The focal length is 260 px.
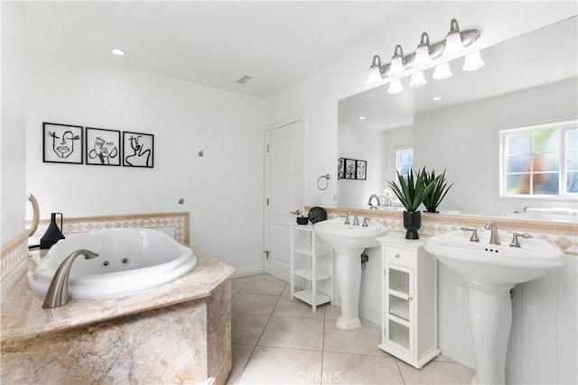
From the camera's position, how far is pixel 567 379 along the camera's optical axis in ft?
4.25

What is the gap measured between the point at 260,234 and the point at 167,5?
2.62m

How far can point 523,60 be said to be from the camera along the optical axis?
146cm

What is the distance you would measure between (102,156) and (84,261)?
103 centimetres

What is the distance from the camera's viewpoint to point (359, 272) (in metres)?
2.14

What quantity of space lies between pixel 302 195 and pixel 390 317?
156cm

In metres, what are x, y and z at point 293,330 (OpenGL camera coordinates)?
(0.03, -1.11, -2.05)

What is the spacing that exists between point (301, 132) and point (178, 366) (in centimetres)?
241

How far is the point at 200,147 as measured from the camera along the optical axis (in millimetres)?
3086

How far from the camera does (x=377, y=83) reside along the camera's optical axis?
2.15 metres

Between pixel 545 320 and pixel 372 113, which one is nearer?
pixel 545 320

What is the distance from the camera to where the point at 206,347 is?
1278mm

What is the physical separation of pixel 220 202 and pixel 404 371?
2.48m

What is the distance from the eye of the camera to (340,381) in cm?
149

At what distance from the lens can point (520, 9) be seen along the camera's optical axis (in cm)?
143

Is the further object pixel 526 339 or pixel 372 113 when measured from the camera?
pixel 372 113

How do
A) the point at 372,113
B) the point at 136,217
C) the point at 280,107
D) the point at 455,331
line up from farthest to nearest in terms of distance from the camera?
the point at 280,107
the point at 136,217
the point at 372,113
the point at 455,331

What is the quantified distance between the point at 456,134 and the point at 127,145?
294 cm

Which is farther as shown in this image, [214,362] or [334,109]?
[334,109]

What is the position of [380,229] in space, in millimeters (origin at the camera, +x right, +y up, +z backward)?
(693, -280, -1935)

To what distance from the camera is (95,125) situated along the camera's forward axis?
8.17 ft

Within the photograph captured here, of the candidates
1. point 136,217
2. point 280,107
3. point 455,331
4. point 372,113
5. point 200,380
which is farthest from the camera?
point 280,107

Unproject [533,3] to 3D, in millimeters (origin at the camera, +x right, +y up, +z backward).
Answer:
(1332, 1034, -1396)
